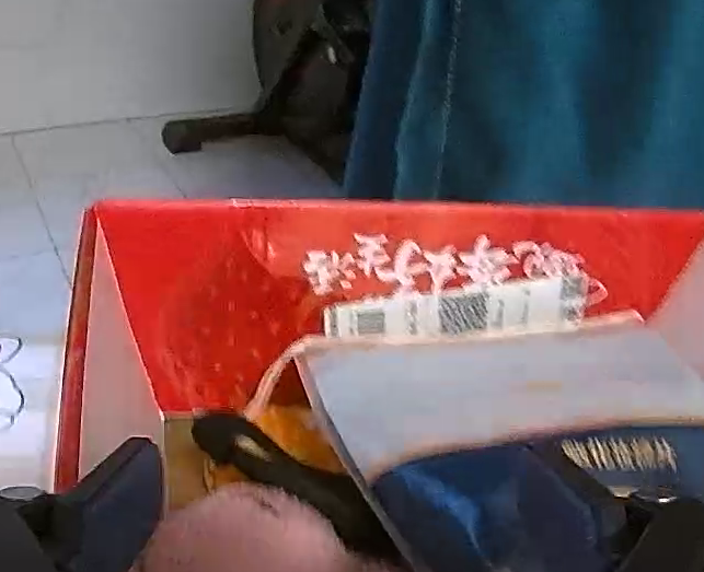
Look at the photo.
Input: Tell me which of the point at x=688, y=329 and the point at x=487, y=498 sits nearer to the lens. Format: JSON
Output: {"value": "point at x=487, y=498"}
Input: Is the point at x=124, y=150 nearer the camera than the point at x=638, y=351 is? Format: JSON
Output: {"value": false}
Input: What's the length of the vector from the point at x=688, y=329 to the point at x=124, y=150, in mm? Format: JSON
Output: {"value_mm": 1652}
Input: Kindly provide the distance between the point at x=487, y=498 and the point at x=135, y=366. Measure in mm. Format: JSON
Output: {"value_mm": 163}
